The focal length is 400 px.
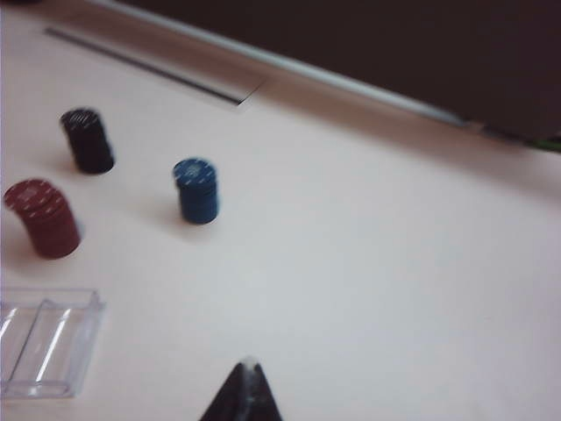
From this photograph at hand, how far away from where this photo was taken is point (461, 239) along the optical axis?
0.445 meters

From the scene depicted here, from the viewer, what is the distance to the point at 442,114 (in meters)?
0.626

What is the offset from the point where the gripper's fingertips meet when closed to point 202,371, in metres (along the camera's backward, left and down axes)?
(-0.218, 0.056, 0.090)

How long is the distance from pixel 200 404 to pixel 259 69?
1.716 ft

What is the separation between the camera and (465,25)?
1.652 ft

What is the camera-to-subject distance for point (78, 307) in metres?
0.338

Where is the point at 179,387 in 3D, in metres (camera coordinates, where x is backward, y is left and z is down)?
(-0.303, 0.080, 0.135)

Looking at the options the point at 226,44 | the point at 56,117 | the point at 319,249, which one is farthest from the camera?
the point at 226,44

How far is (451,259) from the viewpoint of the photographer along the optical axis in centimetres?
42.4

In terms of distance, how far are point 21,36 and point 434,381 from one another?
0.764 m

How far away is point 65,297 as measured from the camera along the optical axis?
13.48 inches

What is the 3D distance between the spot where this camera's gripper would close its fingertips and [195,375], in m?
0.241

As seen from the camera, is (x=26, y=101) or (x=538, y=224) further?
(x=26, y=101)

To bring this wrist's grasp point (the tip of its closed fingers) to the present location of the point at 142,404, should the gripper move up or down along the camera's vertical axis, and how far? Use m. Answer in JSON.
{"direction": "down", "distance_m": 0.105}

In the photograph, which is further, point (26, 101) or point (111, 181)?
point (26, 101)

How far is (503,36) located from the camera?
0.493 m

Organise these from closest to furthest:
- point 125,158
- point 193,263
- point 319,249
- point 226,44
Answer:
point 193,263 < point 319,249 < point 125,158 < point 226,44

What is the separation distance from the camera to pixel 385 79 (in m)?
0.596

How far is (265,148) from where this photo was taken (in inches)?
20.33

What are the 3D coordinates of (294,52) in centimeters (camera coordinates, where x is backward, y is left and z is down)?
(-63.0, -1.5, -24.7)

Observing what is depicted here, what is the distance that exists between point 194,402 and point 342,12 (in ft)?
1.683

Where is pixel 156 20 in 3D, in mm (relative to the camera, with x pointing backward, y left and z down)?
(-739, 238, -348)

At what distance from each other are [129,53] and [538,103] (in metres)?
0.608

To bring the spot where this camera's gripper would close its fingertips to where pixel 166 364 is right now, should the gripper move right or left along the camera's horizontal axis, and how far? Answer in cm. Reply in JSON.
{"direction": "left", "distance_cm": 8.4}

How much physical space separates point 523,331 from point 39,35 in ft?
2.610

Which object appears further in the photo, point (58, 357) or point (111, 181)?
point (111, 181)

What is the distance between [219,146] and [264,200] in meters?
0.110
